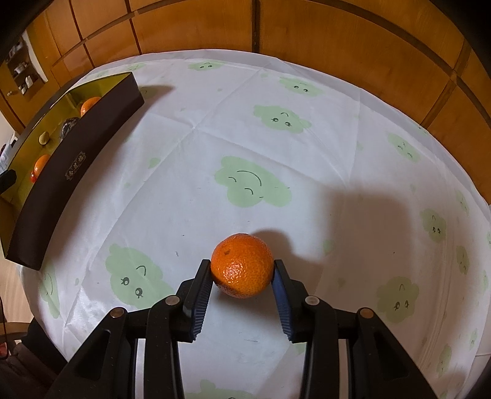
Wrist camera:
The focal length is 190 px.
Measuring x from the photo's centre, increasing to the left, is the white cloth @ (345,187)'s horizontal error positive or negative?

Negative.

Is the pixel column number of the white cloth @ (345,187) lower than that of the image's centre column?

No.

